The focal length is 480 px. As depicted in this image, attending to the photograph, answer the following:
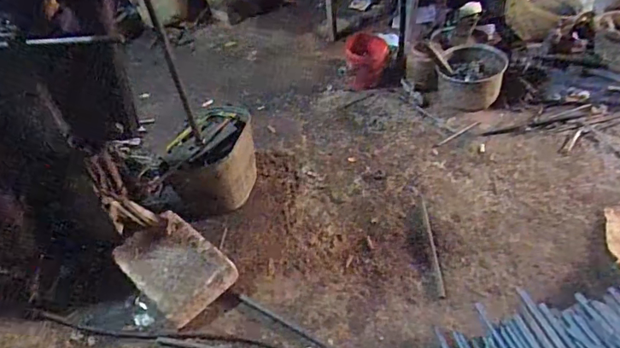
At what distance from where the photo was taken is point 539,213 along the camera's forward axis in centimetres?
130.0

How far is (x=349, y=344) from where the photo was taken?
105.7 cm

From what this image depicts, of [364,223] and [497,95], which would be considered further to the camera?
[497,95]

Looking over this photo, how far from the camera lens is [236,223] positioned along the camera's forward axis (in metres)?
1.395

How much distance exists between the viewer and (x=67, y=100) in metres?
1.119

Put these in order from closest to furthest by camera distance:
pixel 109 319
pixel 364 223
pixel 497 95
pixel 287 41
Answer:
pixel 109 319 → pixel 364 223 → pixel 497 95 → pixel 287 41

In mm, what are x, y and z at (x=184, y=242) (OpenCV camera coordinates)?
(-324, 177, 1230)

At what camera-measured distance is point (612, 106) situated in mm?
1621

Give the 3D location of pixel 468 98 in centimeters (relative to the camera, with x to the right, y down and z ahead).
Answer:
(57.1, -27.2, 172.5)

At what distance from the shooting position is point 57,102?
44.09 inches

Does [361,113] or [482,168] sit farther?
[361,113]

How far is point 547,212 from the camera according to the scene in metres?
1.310

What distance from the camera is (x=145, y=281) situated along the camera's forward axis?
1.162 meters

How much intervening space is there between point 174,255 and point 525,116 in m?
1.252

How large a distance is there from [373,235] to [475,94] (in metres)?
0.731

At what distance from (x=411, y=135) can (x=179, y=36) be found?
4.223 feet

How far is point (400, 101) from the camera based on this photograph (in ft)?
5.974

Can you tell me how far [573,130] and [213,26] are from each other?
1669 millimetres

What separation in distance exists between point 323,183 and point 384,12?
1.250 m

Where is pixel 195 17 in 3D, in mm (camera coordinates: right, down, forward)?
(-573, -788, 2405)

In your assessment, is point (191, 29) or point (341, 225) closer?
point (341, 225)

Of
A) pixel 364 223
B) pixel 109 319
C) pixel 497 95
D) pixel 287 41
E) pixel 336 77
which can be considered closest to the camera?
pixel 109 319

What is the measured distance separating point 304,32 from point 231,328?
5.205ft
